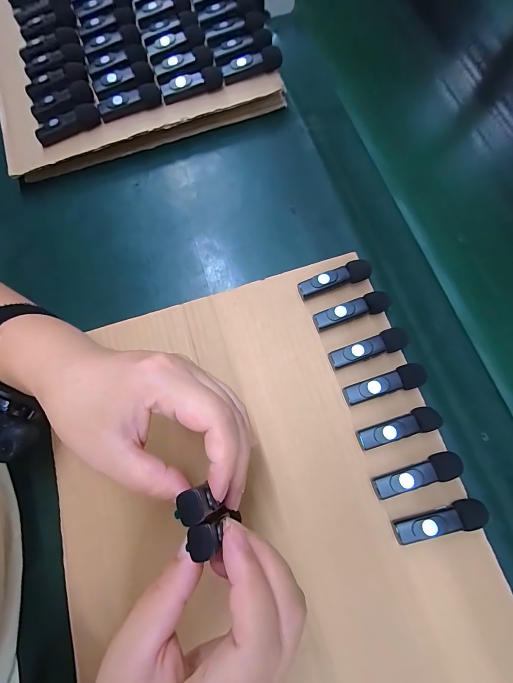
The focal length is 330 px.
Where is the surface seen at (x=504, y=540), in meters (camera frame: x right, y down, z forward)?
(0.183, 0.147, 0.246)

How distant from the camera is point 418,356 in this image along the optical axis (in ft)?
0.918

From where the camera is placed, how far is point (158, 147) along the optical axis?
36.3cm

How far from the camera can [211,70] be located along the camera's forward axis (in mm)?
339

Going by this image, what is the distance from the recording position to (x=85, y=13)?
0.376 m

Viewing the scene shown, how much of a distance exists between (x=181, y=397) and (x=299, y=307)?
0.544ft

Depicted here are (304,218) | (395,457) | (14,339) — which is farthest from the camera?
(304,218)

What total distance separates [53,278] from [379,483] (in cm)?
33.2

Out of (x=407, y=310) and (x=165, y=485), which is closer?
(x=165, y=485)

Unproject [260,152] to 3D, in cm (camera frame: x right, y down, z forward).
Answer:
(0.4, -20.3, 35.8)

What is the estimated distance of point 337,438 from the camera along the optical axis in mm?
262

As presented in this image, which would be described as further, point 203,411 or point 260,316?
point 260,316

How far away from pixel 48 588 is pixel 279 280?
30.4 cm

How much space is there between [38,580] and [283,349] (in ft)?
0.843

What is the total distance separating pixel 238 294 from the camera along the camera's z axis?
307mm

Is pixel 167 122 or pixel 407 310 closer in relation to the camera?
pixel 407 310

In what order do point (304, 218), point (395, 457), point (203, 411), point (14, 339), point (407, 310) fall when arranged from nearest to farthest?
point (203, 411)
point (14, 339)
point (395, 457)
point (407, 310)
point (304, 218)

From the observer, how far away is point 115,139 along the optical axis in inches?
13.32

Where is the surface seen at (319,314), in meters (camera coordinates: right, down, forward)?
(0.054, -0.023, 0.285)

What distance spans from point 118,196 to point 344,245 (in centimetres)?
23.8

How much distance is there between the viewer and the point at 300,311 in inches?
11.74

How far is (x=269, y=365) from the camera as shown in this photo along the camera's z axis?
285mm

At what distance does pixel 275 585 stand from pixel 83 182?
40.7 cm
